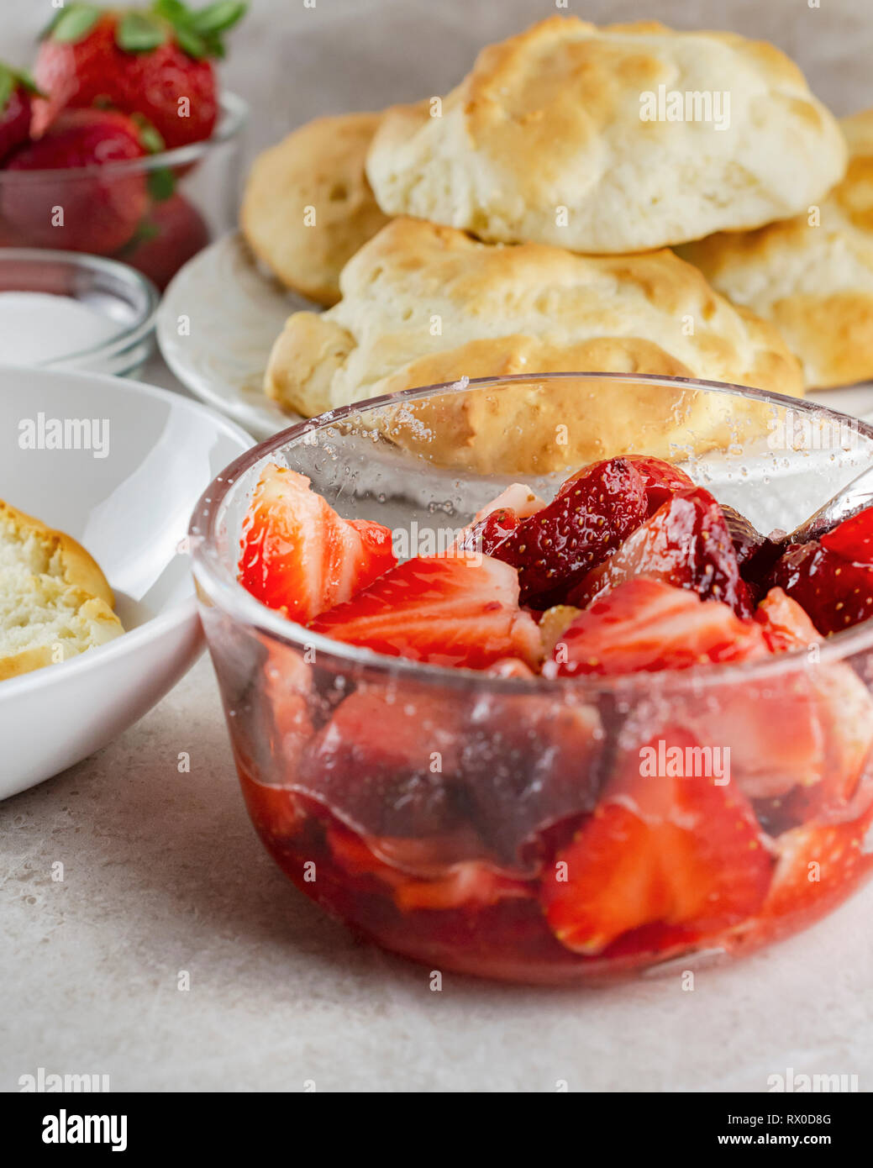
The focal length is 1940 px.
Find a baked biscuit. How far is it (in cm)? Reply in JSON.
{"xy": [527, 331], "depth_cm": 36.6}
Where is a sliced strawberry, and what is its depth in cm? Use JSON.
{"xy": [439, 613], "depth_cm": 26.3}
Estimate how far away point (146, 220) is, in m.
0.471
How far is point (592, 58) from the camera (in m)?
0.395
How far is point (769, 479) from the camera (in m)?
0.303
